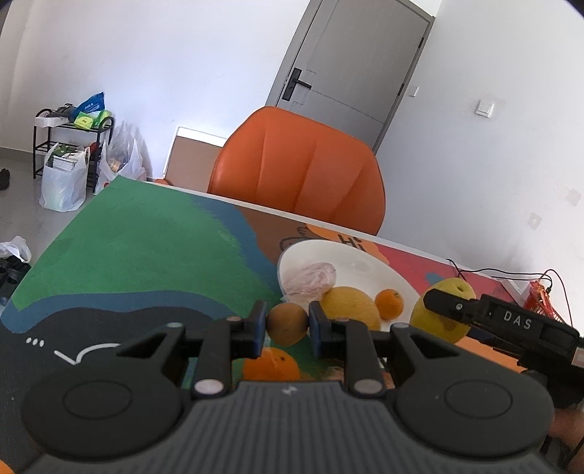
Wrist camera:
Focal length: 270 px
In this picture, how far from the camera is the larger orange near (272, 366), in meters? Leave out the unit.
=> 0.177
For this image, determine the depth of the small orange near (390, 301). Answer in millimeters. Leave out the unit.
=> 308
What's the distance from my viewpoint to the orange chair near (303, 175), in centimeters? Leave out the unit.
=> 72.9
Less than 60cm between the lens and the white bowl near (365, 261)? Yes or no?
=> Yes.
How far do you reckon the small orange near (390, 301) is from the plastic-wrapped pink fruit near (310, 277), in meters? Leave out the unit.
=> 0.131
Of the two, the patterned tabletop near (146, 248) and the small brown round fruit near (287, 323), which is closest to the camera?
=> small brown round fruit
